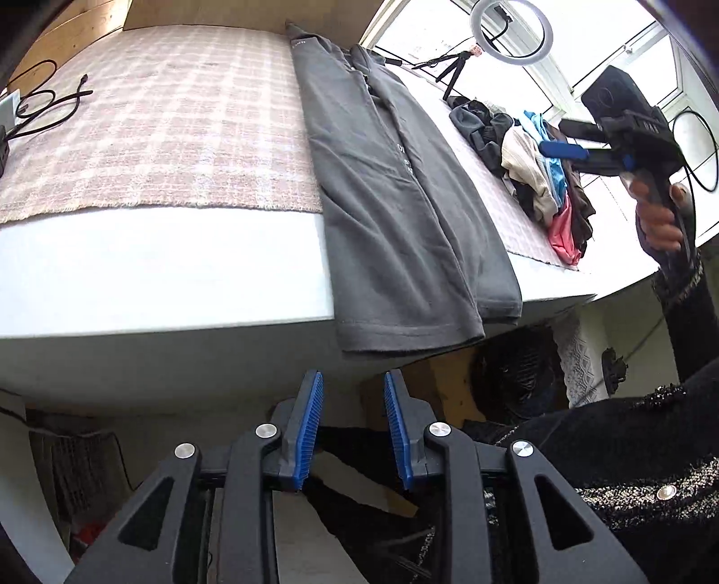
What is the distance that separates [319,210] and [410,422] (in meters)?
0.161

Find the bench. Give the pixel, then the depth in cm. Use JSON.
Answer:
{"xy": [179, 269], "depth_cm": 12.9}

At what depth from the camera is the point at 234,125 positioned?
190mm

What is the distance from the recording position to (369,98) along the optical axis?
0.977 feet

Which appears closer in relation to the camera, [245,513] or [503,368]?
[245,513]

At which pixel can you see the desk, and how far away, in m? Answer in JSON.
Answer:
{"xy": [157, 269], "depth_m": 0.122}

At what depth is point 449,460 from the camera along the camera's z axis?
62 mm

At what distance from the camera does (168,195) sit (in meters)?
0.139

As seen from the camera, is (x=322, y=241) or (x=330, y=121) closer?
(x=322, y=241)

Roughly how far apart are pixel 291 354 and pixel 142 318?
11.5 cm

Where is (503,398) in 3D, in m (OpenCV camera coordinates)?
(0.488, 0.316, 0.775)

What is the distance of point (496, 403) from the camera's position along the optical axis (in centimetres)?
79.0

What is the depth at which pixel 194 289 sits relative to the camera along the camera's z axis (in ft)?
0.426

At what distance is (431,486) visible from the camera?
0.064 meters

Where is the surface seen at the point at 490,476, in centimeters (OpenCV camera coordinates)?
(4.0, 5.1, 6.2)

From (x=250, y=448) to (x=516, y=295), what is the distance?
31.5 centimetres

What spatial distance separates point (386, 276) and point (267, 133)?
16.6 cm

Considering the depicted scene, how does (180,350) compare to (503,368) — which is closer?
(180,350)

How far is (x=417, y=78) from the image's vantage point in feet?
2.039
